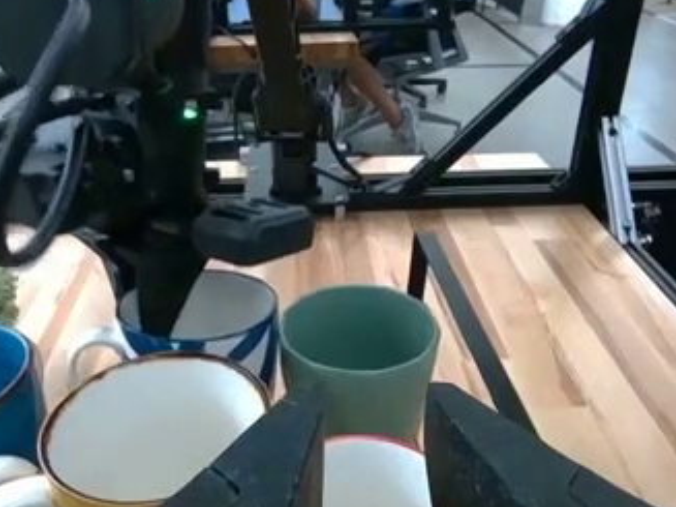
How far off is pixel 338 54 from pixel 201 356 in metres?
1.67

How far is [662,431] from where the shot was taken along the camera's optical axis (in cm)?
49.6

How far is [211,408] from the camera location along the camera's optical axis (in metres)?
0.31

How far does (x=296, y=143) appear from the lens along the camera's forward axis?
2.624 feet

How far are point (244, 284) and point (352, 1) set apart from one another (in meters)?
1.78

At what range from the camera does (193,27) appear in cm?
32.6

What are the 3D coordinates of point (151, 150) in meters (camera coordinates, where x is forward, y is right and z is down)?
(0.322, -0.089, -0.049)

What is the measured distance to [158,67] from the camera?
1.028 ft

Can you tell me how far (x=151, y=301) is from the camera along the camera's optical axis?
36.2 cm

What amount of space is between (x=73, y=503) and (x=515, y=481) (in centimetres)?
21.9

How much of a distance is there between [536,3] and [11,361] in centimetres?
513.6

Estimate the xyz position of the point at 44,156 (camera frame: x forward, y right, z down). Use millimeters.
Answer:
(290, -128, -42)

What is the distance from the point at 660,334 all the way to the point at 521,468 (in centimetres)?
60.0

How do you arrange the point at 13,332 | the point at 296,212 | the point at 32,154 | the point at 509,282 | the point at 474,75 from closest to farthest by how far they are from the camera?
the point at 32,154 < the point at 296,212 < the point at 13,332 < the point at 509,282 < the point at 474,75

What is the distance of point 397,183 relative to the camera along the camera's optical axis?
852 mm

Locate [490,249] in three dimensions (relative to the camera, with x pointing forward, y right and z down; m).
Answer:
(0.755, 0.170, -0.004)

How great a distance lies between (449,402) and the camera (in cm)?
9.5

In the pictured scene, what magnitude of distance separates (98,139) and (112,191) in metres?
0.03

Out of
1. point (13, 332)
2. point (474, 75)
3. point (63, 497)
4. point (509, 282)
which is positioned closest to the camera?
point (63, 497)

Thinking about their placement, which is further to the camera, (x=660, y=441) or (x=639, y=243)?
(x=639, y=243)

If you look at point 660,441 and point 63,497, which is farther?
point 660,441

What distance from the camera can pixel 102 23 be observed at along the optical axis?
0.25 m

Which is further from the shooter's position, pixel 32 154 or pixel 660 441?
pixel 660 441
